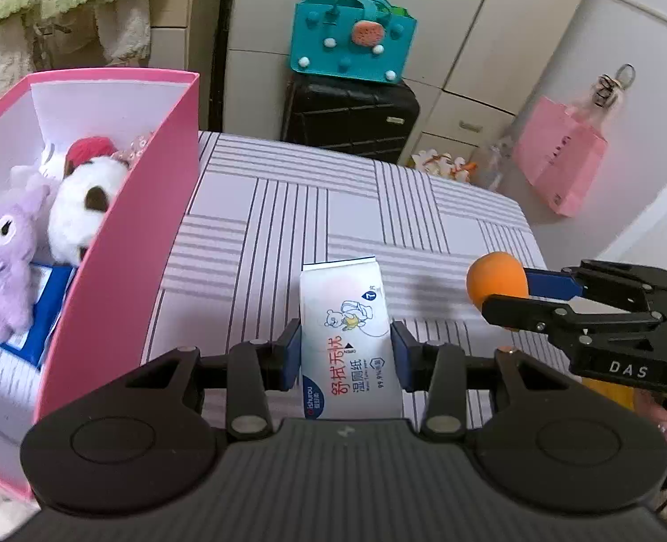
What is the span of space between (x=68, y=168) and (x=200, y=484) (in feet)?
0.780

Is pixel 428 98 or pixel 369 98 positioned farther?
pixel 428 98

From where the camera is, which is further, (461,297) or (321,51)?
(321,51)

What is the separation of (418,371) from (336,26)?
789 millimetres

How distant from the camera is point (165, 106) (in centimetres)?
22.6

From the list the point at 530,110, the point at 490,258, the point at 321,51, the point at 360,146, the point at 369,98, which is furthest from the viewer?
the point at 530,110

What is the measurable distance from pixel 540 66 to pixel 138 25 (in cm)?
135.4

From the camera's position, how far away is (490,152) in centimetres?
109.9

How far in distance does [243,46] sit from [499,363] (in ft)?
3.341

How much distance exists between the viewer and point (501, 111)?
3.328 ft

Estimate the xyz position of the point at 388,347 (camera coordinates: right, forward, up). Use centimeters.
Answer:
(2.5, 14.7, -3.5)

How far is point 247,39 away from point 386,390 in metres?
0.988

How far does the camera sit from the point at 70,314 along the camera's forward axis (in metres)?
0.102

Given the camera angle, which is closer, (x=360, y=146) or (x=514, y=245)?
(x=514, y=245)

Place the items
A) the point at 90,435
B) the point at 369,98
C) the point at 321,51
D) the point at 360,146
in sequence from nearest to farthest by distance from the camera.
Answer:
the point at 90,435, the point at 321,51, the point at 369,98, the point at 360,146

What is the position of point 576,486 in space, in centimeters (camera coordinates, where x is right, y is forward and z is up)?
(4.0, 3.5, -3.7)

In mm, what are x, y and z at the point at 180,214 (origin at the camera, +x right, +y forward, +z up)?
(-130, 258, 46)

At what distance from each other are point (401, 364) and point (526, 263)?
306mm

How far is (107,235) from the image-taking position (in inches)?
5.07

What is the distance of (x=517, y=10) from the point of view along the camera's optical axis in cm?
66.7

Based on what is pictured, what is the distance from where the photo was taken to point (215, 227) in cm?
27.2

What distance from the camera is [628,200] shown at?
1.892 feet

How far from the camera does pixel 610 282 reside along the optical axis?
16.5 cm
